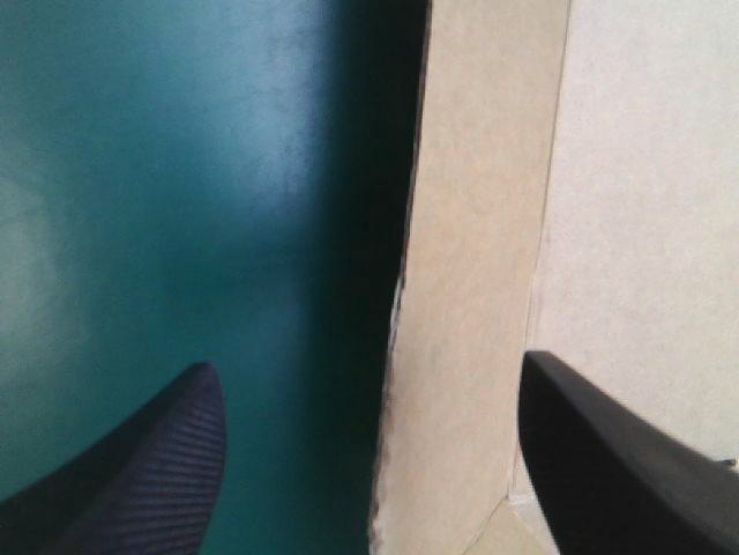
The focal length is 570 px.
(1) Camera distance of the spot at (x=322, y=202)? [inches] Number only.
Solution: 8.0
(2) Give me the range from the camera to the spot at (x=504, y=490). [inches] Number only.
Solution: 9.3
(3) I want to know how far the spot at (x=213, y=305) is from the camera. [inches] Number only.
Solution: 7.8
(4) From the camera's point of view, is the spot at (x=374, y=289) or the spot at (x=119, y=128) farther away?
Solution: spot at (x=374, y=289)
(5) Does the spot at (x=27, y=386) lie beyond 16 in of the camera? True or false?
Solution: False
